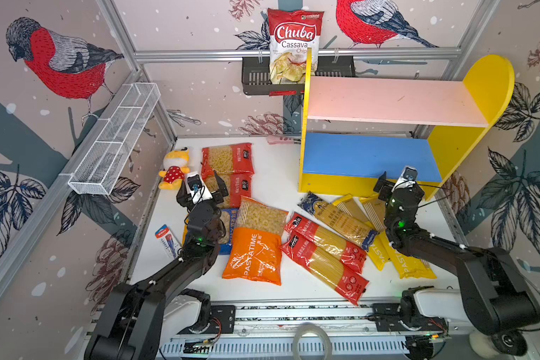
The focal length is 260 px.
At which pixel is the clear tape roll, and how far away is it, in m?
(309, 326), 0.738 m
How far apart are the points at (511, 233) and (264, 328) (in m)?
0.78
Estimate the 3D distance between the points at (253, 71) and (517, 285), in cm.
90.9
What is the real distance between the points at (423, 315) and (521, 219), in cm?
40.4
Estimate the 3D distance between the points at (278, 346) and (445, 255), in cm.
50.5
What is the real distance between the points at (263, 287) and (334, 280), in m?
0.22
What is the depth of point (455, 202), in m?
1.01
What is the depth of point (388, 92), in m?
0.79
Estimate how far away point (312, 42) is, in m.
0.86
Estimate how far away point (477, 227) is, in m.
0.90
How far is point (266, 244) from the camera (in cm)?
83.3
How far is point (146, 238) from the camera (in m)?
0.92
